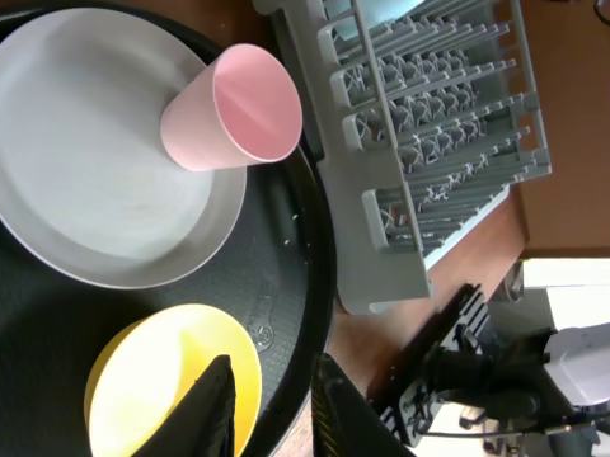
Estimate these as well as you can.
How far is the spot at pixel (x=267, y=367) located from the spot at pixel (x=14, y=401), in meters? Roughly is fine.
0.19 meters
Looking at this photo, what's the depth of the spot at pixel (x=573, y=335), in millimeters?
434 millimeters
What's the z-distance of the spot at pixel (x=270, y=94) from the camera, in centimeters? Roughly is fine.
29 centimeters
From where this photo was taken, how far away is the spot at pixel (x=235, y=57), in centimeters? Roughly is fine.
26 centimeters
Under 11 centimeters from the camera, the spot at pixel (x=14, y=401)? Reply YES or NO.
NO
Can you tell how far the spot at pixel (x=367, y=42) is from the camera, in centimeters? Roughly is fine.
34 centimeters
